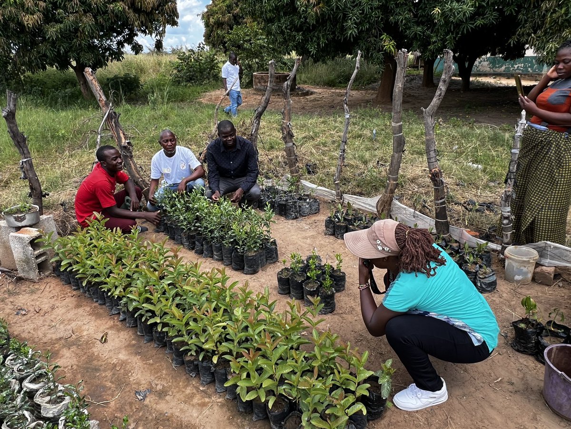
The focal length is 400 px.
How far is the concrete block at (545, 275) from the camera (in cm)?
343.4
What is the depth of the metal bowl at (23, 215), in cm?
381.8
